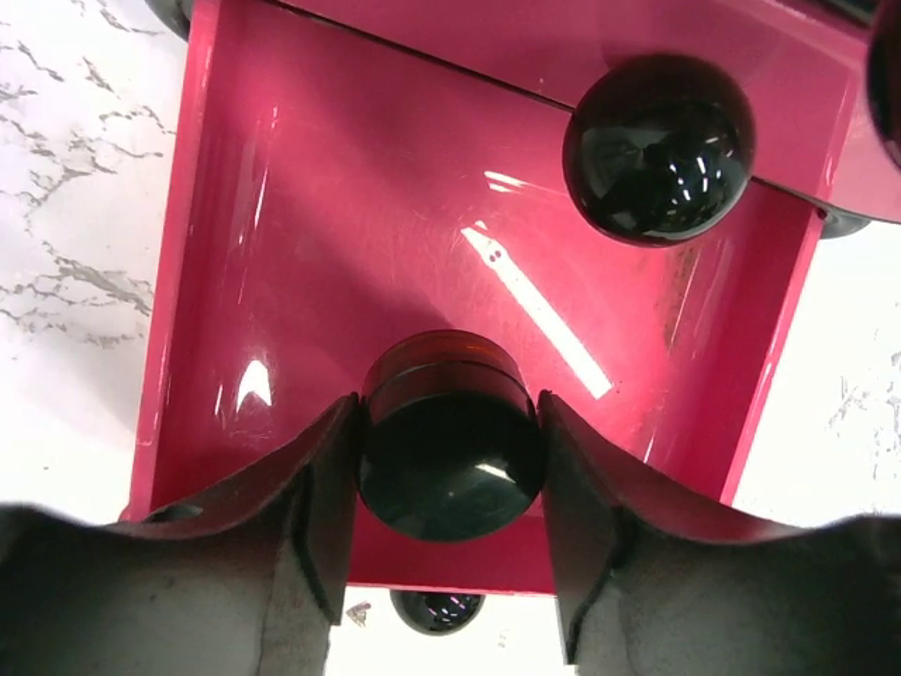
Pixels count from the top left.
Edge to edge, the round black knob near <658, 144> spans 2.9 cm.
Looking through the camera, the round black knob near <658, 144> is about 8.2 cm away.
